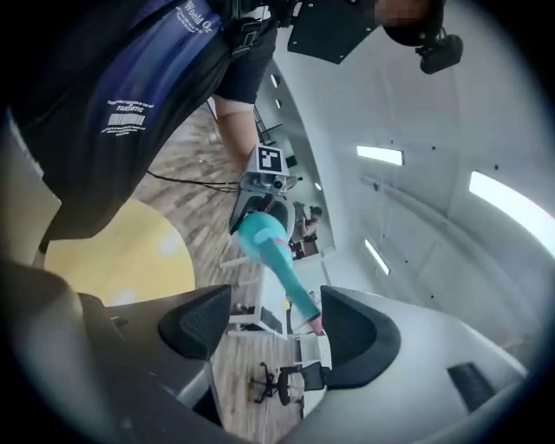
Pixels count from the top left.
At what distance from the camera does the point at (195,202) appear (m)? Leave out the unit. 1.769
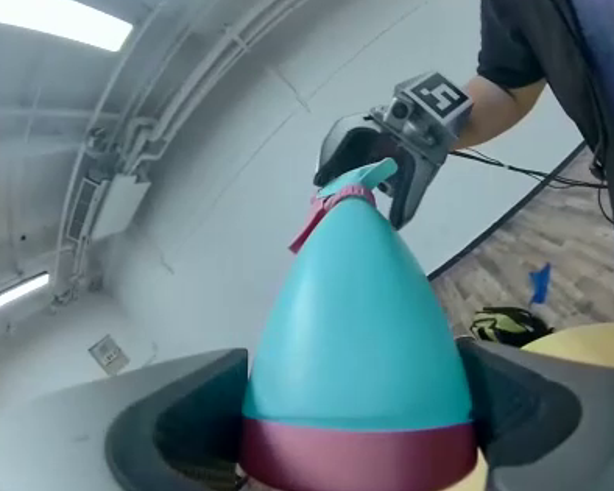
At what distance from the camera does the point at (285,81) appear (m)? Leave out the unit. 2.084
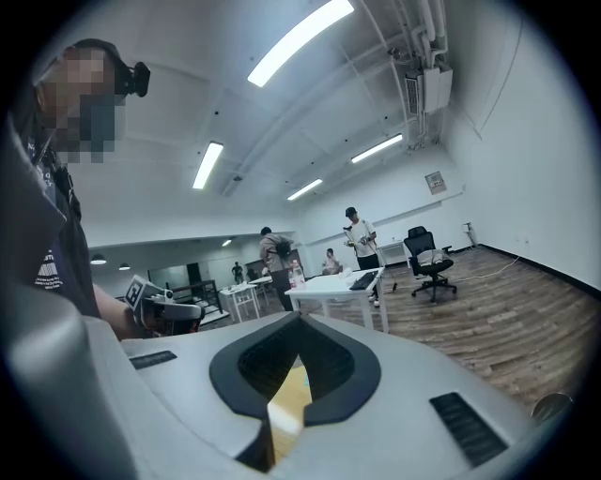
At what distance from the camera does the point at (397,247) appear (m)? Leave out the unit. 3.971
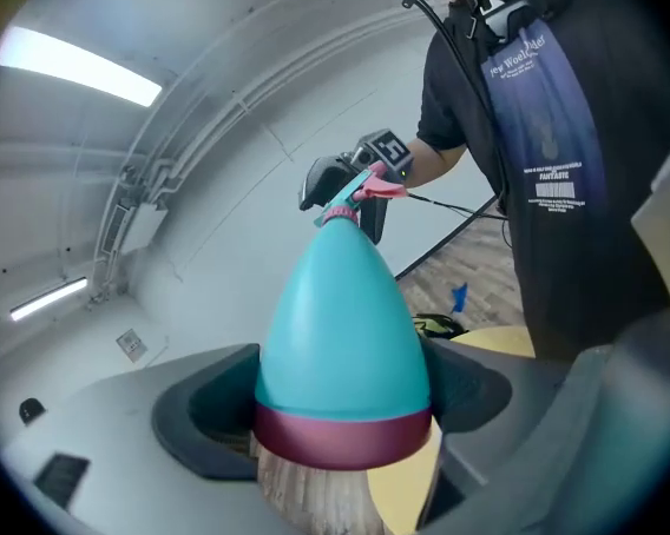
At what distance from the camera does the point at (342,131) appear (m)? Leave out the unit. 1.889
